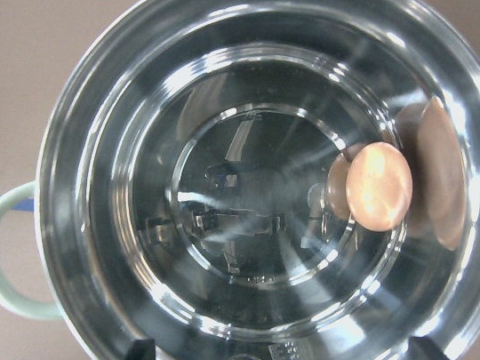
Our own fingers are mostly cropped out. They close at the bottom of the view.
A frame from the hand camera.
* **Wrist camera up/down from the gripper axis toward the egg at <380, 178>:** up
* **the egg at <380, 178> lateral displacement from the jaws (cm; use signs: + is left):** -7.3
